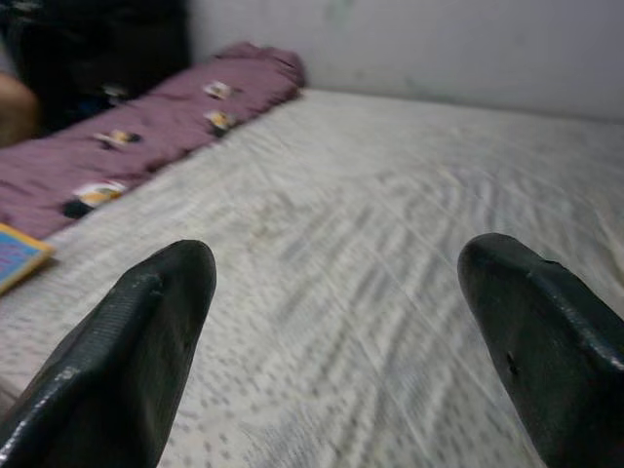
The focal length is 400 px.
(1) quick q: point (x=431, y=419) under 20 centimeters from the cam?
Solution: no
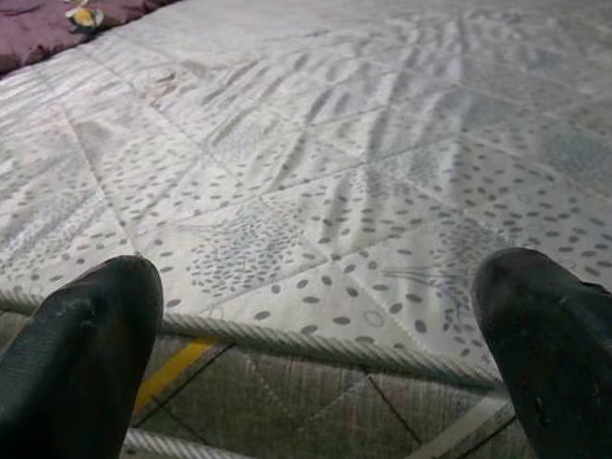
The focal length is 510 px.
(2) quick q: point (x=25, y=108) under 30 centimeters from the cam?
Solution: no
